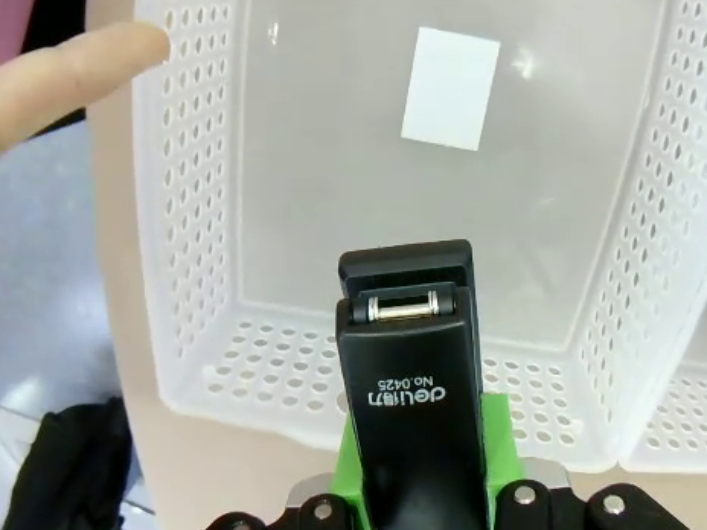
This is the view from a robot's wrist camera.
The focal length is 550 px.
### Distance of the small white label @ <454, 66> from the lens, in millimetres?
228 mm

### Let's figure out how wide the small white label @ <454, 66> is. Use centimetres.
3.5 cm

